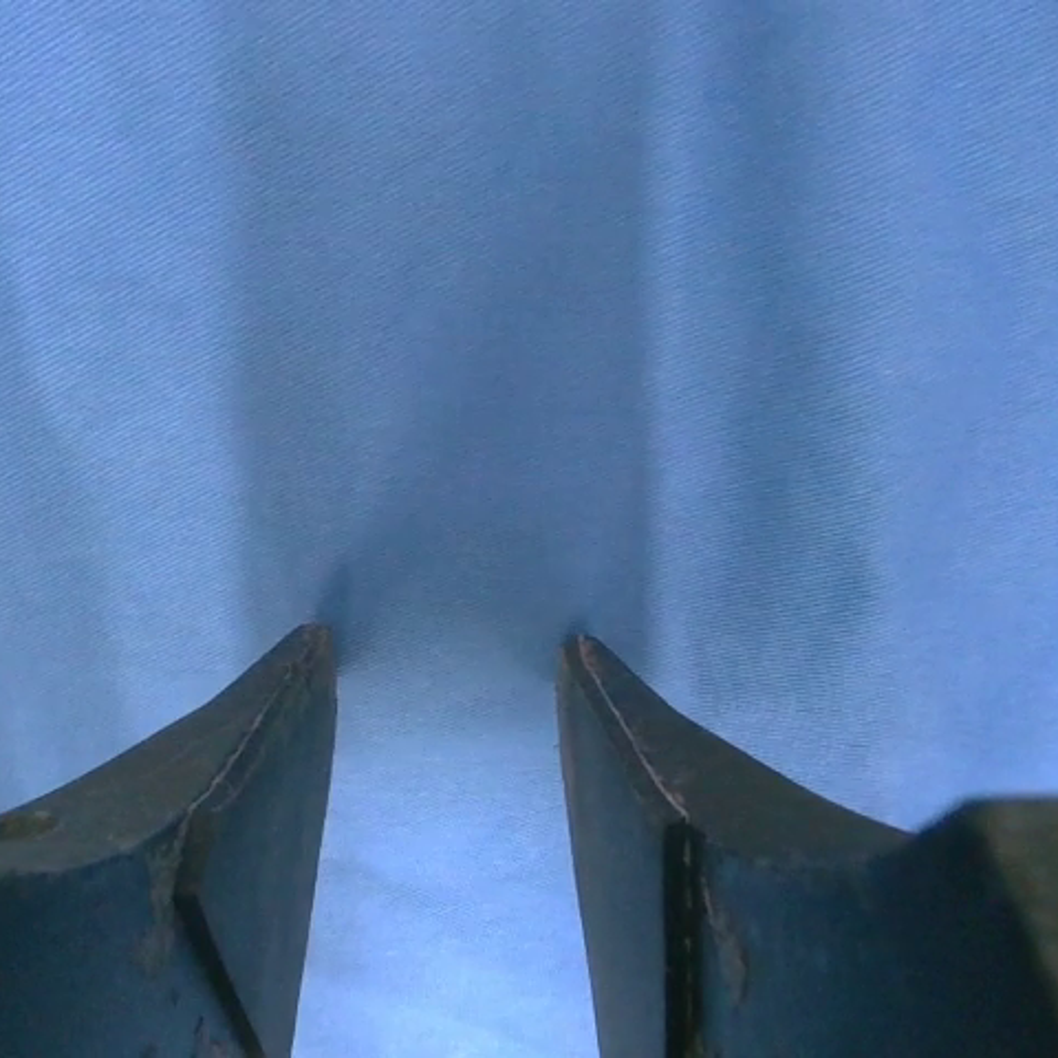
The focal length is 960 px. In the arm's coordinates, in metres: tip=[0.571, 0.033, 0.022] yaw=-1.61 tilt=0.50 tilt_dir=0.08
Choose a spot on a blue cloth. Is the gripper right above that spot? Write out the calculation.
Blue cloth: pixel (807, 340)
Where the gripper would land: (443, 656)
Error right in the picture: about 0.049 m
Error up in the picture: about 0.050 m
Picture right, in the arm's axes = (cos(yaw), sin(yaw)) = (cos(-1.61), sin(-1.61)) = (-0.039, -0.999)
Picture up, in the arm's axes = (-sin(yaw), cos(yaw)) = (0.999, -0.039)
Move = error right * picture right + error up * picture up = 0.049 * (-0.039, -0.999) + 0.050 * (0.999, -0.039) = (0.048, -0.051) m
Goal = tip + move = (0.571, 0.033) + (0.048, -0.051) = (0.619, -0.018) m
Length of the move = sqrt(0.048^2 + (-0.051)^2) = 0.070 m
Lined up (within 0.02 m)? 0.070 >= 0.02, so no
